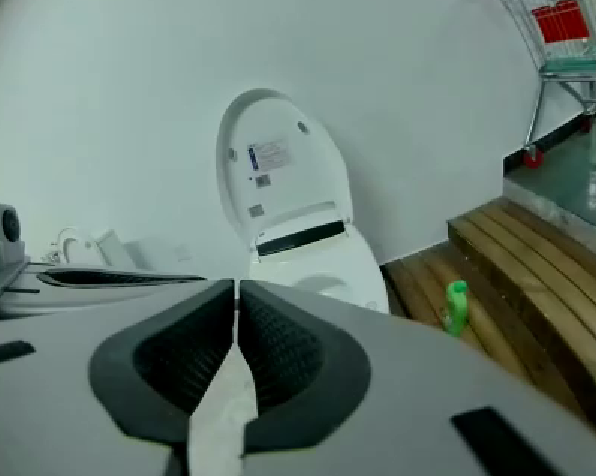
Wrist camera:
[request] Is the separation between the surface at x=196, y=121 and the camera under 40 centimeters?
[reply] No.
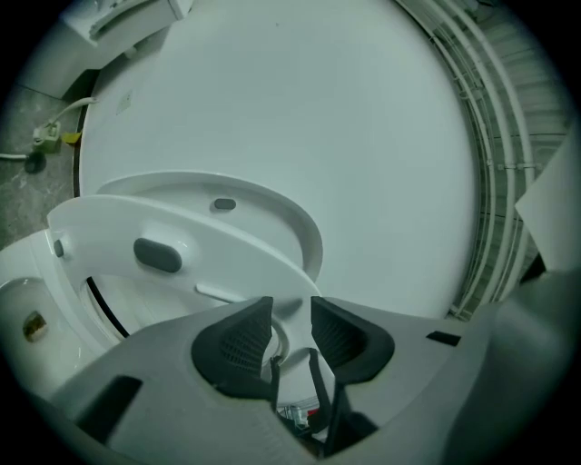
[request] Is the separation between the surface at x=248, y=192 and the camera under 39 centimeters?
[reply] Yes.
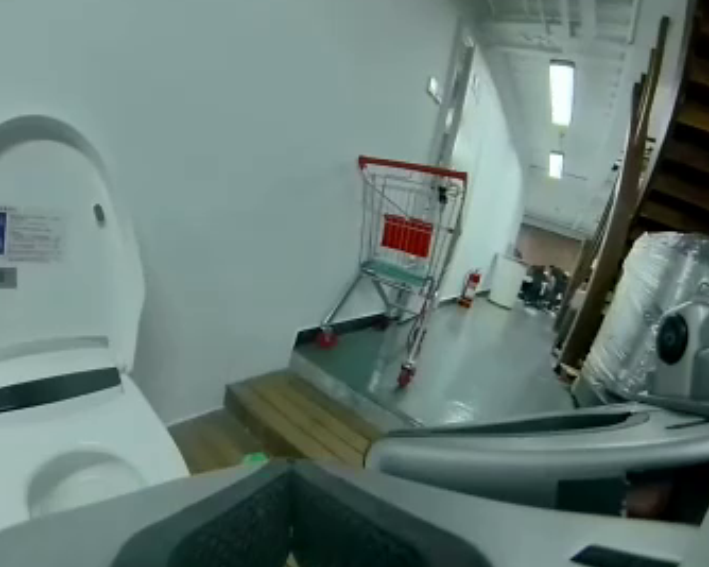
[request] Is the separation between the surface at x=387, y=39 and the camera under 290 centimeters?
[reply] Yes.
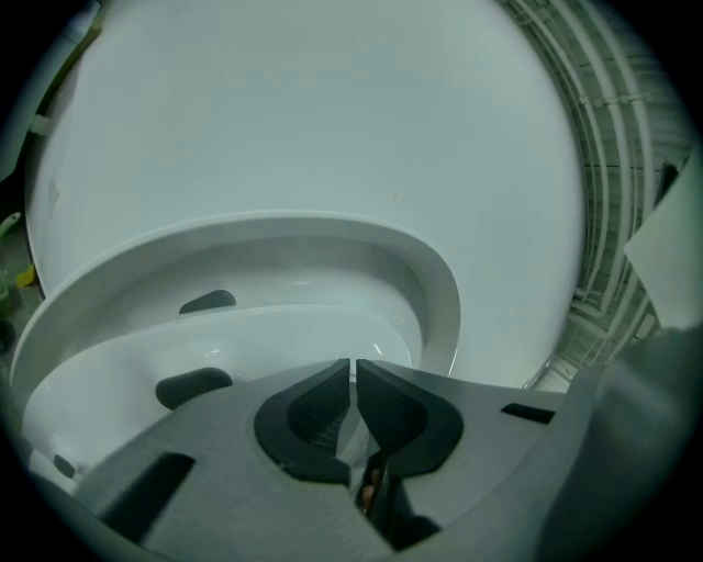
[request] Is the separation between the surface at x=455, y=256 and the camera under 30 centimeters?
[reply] Yes.
